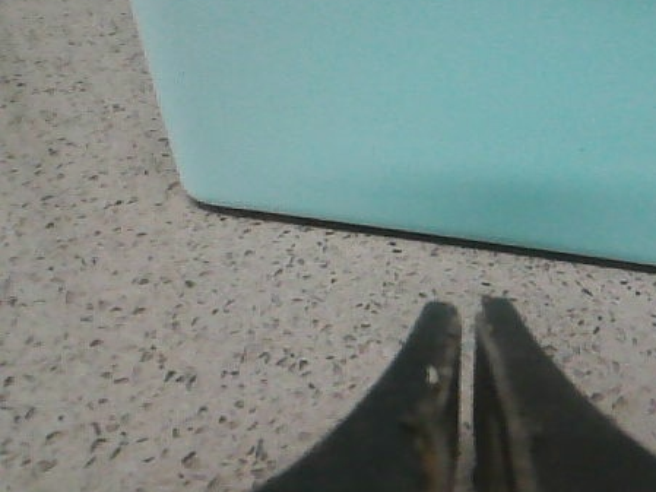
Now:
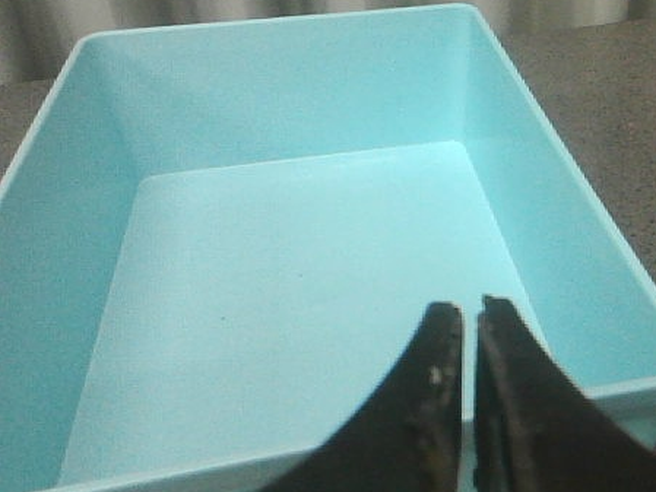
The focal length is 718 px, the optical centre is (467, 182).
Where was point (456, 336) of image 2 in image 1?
on the gripper
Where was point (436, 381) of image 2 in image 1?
on the gripper
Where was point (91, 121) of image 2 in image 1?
out of view
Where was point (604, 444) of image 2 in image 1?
on the gripper
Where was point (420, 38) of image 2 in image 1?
out of view
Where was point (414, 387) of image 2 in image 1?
on the gripper
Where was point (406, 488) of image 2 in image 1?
on the gripper
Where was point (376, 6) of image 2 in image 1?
out of view
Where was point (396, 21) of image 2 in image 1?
out of view
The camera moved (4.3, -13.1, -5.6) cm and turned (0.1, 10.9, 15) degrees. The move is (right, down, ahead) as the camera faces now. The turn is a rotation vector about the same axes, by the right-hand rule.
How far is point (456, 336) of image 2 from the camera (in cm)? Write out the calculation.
Match in image 1: it moves with the camera, so can't triangulate
Estimated depth ~ 9.8 cm
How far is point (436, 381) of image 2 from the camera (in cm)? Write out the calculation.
Match in image 1: it moves with the camera, so can't triangulate
Estimated depth ~ 8.4 cm
